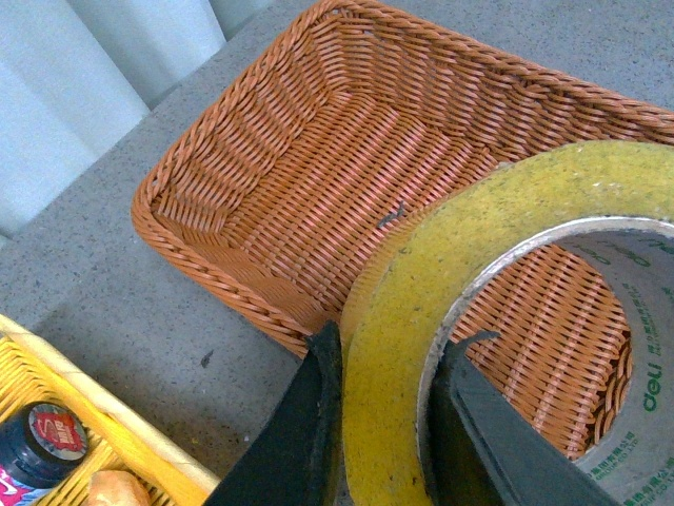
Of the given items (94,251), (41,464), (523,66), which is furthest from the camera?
(94,251)

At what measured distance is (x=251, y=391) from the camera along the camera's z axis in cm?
27.4

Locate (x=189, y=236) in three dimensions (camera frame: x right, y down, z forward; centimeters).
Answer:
(-9.8, -1.5, 27.8)

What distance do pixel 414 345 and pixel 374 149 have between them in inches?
11.01

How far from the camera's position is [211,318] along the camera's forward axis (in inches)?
11.79

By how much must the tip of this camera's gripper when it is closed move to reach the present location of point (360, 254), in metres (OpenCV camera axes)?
(0.007, -0.022, 0.202)

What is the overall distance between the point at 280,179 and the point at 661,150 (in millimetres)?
279

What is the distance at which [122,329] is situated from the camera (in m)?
0.303

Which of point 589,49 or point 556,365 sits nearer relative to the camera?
point 556,365

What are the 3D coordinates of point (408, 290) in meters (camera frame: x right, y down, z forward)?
(0.014, 0.006, 0.080)

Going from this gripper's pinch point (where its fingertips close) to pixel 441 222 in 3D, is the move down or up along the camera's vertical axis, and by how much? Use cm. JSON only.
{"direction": "up", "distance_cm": 2.6}

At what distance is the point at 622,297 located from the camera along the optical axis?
0.126 metres

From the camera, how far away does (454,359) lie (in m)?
0.083

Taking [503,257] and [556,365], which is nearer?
[503,257]

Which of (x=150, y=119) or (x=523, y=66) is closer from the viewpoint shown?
(x=523, y=66)

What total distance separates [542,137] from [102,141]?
36.4 cm

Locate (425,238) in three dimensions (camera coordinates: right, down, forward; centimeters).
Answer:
(1.7, -0.4, 8.1)

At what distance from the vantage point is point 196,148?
287mm

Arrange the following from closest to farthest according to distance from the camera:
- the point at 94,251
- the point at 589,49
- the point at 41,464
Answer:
1. the point at 41,464
2. the point at 94,251
3. the point at 589,49

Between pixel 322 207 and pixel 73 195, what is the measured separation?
8.81 inches

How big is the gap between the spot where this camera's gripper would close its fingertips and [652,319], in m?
0.082

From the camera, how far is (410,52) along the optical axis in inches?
12.78

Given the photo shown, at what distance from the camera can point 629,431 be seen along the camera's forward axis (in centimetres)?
12.5

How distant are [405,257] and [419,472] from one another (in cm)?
4.1

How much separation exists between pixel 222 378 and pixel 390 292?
22.9cm

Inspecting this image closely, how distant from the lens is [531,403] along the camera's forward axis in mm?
239

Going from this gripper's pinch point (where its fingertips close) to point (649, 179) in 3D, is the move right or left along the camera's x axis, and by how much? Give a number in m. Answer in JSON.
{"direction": "right", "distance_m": 0.051}
